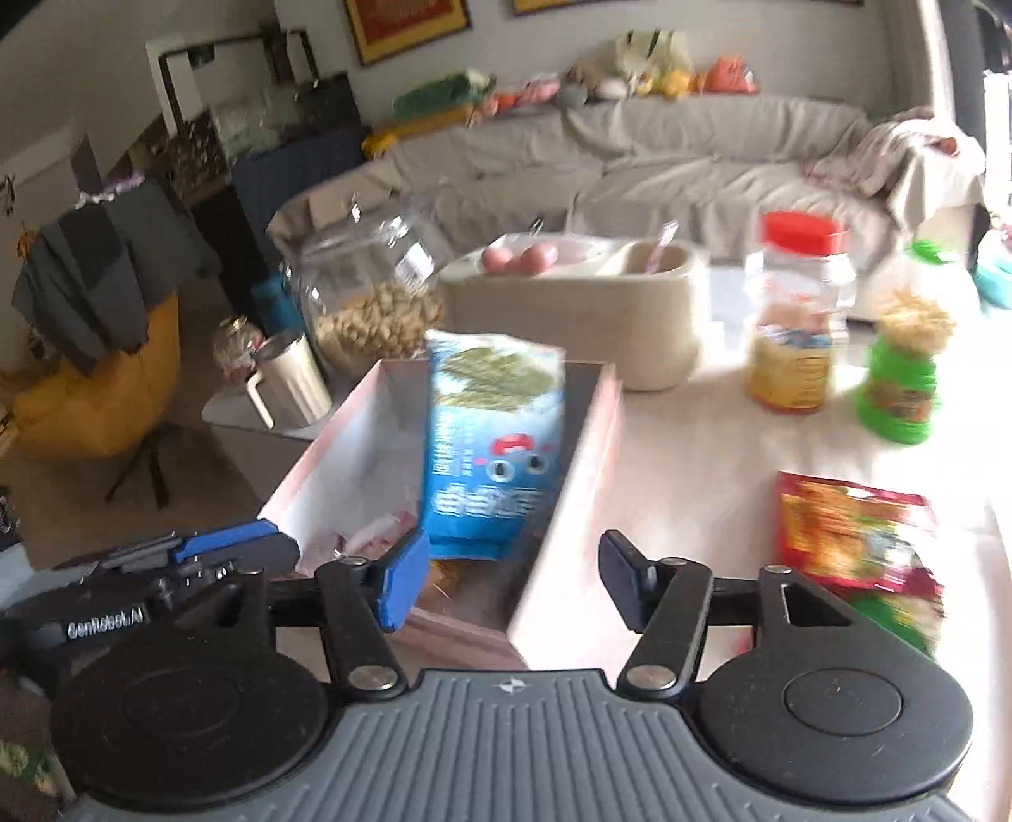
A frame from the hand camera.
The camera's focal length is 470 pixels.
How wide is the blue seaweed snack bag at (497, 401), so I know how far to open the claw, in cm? roughly 8.3 centimetres
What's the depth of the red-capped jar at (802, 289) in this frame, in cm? roughly 28.0 centimetres
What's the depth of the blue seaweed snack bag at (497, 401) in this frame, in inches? roughly 11.6 inches
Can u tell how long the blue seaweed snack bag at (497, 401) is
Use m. roughly 0.144 metres
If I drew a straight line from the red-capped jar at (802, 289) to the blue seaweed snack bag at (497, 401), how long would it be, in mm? roughly 232 millimetres
